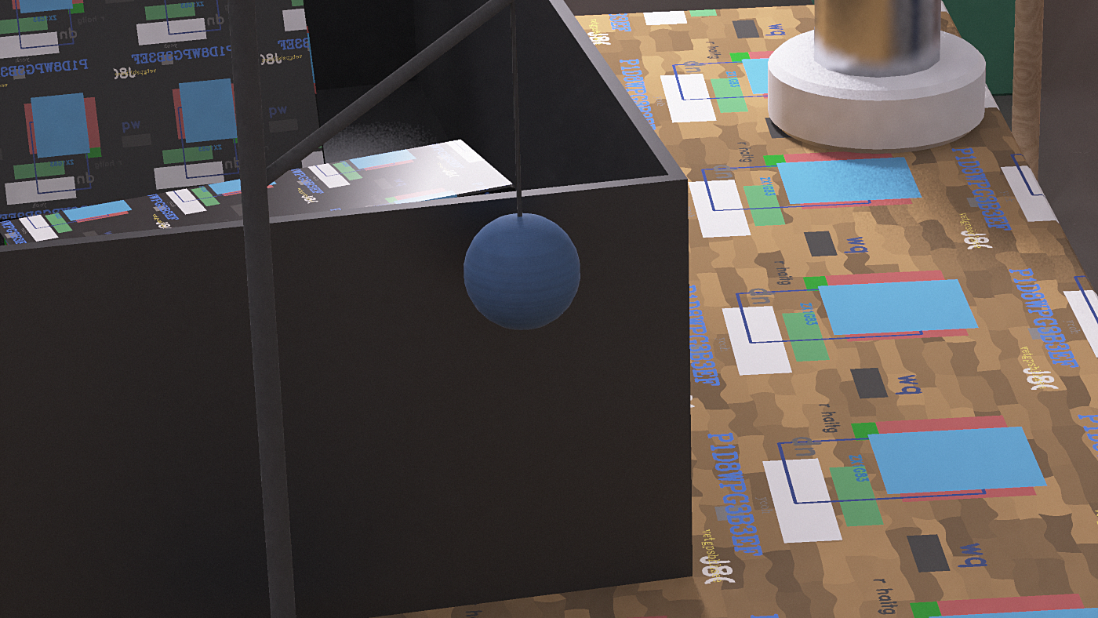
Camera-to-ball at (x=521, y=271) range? ~1.20 m
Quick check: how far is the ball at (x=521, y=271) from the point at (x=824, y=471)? ~0.26 m
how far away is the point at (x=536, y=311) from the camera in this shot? ~1.20 m
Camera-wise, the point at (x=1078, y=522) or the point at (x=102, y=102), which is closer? The point at (x=1078, y=522)
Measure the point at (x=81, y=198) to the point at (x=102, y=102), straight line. ~0.05 m
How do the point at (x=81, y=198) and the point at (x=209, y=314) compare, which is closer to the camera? The point at (x=209, y=314)
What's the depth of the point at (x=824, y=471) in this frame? ~1.41 m
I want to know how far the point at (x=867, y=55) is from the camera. ~1.74 m
